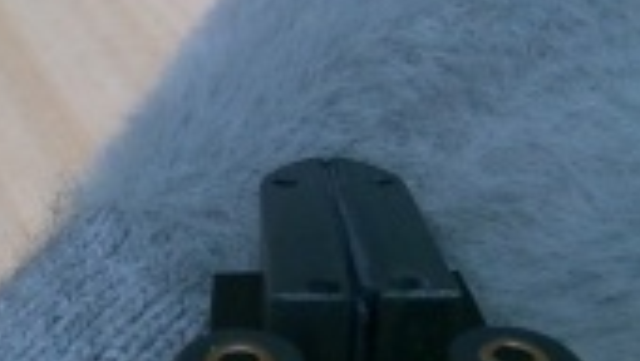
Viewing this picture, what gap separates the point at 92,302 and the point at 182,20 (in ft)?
0.224

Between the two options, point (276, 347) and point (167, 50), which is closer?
point (276, 347)

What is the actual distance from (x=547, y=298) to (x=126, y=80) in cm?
8.3

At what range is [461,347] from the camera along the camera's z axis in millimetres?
71

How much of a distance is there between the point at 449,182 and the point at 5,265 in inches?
2.88

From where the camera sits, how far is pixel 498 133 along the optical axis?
0.122 metres

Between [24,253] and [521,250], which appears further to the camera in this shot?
[24,253]

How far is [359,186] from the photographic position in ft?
0.324

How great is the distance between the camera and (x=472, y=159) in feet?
0.394

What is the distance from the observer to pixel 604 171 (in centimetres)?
11.8

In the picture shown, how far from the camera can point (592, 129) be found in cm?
12.2

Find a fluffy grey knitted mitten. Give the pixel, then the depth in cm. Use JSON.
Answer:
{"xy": [570, 1], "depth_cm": 13.2}

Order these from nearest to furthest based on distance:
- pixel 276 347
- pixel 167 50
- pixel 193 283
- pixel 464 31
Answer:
pixel 276 347
pixel 193 283
pixel 464 31
pixel 167 50

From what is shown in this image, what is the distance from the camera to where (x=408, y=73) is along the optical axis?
0.409 ft

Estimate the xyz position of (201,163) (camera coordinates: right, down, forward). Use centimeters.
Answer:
(-1.7, -0.2, 11.9)

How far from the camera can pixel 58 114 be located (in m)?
0.144

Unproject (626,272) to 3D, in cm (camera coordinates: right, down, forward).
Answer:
(3.9, 1.2, 10.8)

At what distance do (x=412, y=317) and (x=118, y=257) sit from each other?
0.048 m
